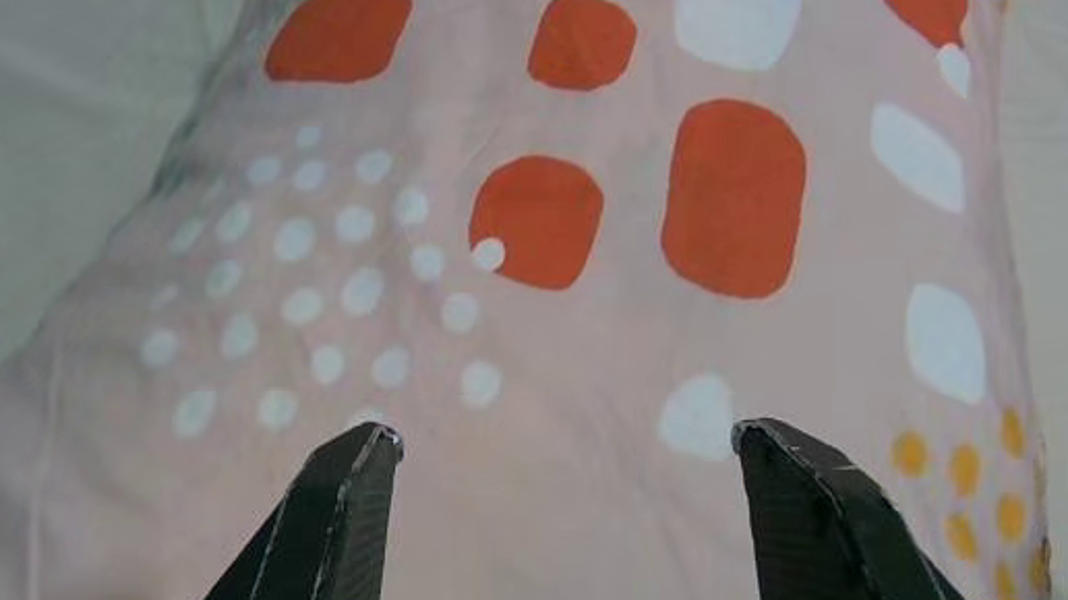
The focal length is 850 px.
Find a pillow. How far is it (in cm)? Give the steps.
Position in the image: (564, 259)
Opposite edges: (11, 361), (1023, 361)
Size in the image = 1023 - 11 = 1012 px
Actual size ≈ 32.2 cm
Distance from the camera = focal length · actual size / size in the image = 850 · 32.2 / 1012 = 27.0 cm
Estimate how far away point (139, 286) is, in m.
0.268
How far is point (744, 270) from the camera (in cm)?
26.1
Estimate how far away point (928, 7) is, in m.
0.325
